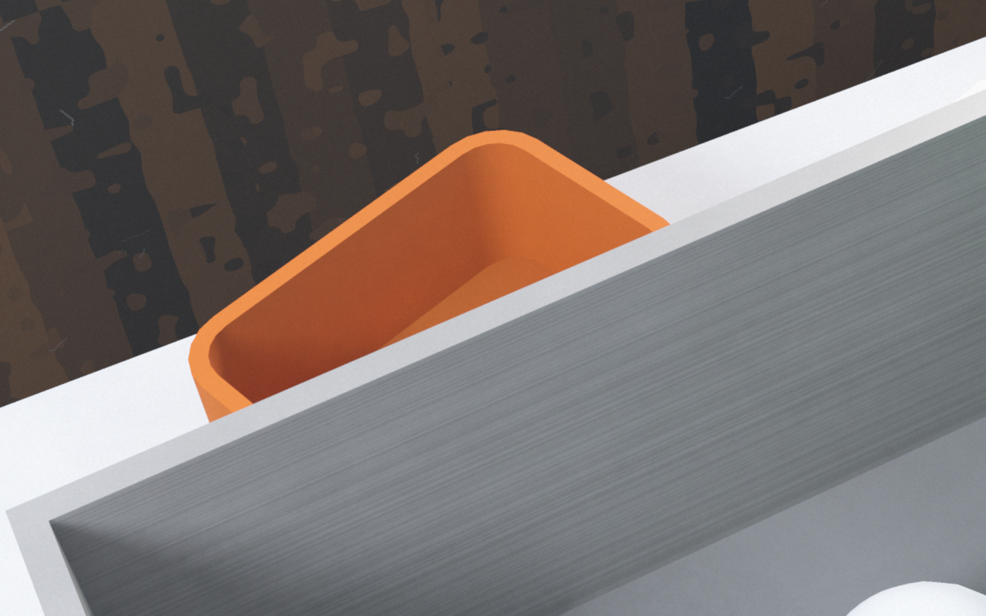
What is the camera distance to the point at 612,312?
0.503 m

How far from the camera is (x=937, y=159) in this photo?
20.39 inches

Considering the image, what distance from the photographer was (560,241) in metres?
0.648

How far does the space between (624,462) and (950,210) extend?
105mm

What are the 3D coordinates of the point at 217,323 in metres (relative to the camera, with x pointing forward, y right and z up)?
(0.598, -0.078, -0.004)

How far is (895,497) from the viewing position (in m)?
0.585

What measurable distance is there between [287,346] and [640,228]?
0.359 feet

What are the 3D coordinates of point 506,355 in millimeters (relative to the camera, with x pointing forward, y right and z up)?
(497, 3, -11)

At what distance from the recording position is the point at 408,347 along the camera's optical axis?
489 millimetres

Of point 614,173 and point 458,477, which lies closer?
point 458,477

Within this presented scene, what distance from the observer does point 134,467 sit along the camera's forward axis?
1.558ft

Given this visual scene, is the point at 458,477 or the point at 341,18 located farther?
the point at 341,18

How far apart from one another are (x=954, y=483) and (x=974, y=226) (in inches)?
3.24

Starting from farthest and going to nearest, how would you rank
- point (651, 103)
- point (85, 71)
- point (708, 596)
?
point (651, 103)
point (85, 71)
point (708, 596)

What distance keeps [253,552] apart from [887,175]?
0.178 m

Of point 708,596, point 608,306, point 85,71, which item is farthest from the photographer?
point 85,71

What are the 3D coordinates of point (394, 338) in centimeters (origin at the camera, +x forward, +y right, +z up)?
(65.3, -3.1, -0.9)

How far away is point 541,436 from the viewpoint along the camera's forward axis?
1.712 feet

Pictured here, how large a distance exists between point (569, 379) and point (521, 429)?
0.018 metres

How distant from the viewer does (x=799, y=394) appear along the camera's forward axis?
556 millimetres

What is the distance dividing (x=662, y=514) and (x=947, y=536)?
0.260 feet

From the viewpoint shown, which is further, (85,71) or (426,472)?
(85,71)

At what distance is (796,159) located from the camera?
2.260 feet
